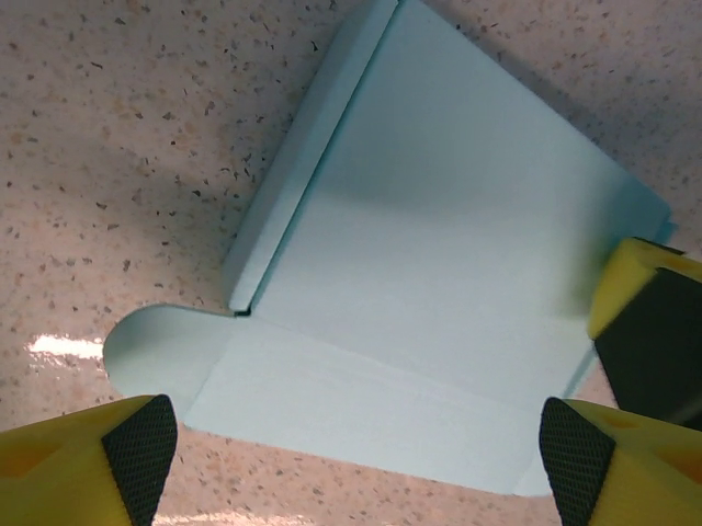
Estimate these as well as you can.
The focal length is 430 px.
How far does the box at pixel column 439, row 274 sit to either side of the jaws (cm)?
2.7 cm to the right

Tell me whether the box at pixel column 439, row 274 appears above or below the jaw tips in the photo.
Above

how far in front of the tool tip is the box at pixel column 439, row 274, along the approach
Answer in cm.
About 6.0 cm

